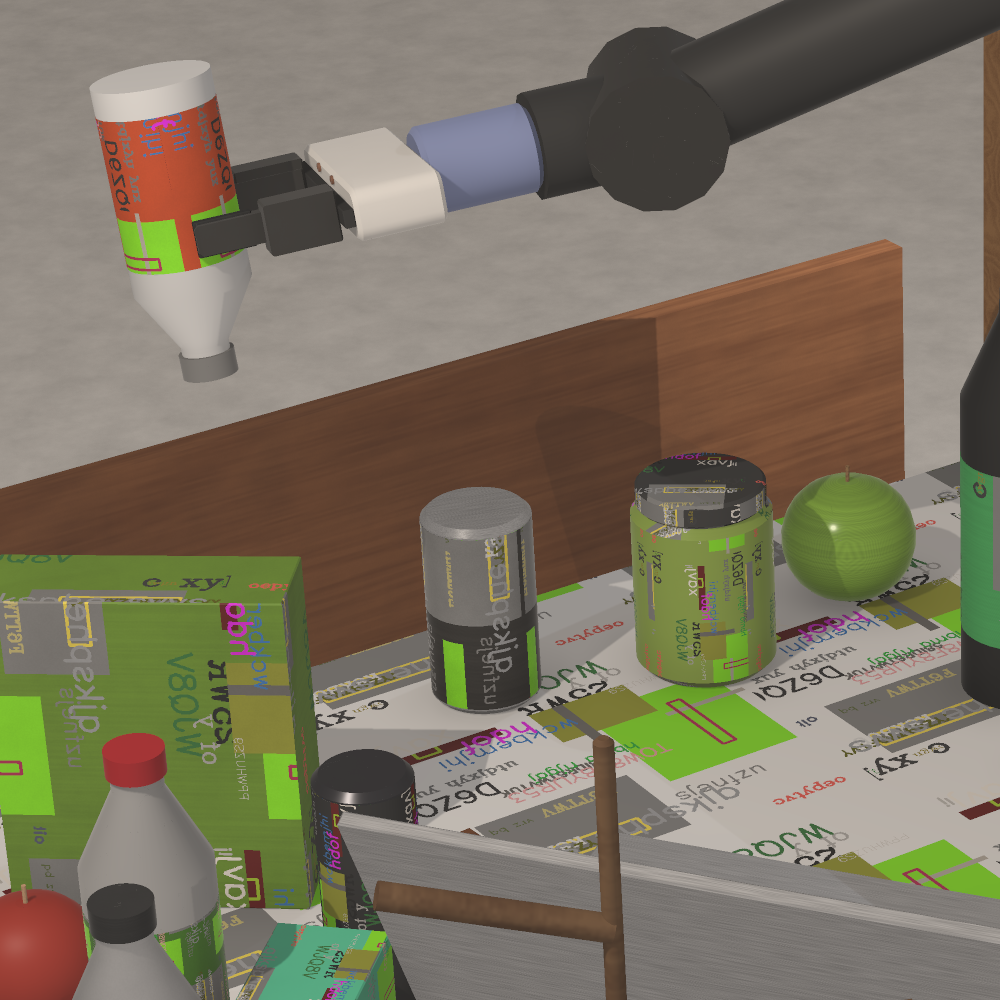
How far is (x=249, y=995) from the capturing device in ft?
5.971

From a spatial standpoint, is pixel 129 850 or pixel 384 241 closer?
pixel 129 850

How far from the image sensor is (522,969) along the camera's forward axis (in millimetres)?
1785

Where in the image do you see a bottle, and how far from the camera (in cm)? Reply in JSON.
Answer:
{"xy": [164, 200], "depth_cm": 193.3}

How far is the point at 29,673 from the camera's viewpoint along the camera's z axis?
1.988 m

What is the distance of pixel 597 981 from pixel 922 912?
0.882ft

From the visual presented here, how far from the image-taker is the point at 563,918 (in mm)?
1544

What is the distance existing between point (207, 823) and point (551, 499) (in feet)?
1.811

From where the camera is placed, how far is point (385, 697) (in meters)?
2.244

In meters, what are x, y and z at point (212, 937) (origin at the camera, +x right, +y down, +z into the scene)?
(-0.139, 0.211, 1.804)

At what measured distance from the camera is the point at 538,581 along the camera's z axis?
252.0cm

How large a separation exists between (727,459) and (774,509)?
0.373m

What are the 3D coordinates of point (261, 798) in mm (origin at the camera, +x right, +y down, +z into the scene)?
(-128, 160, 2003)

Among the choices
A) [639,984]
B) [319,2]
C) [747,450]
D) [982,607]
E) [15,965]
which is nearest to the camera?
[639,984]

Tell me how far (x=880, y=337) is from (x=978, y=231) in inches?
78.42

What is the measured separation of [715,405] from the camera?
2.545 meters

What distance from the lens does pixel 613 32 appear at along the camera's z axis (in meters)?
5.319

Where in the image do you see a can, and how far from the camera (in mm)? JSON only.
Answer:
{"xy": [481, 599], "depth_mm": 2181}

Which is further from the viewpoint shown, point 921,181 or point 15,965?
point 921,181
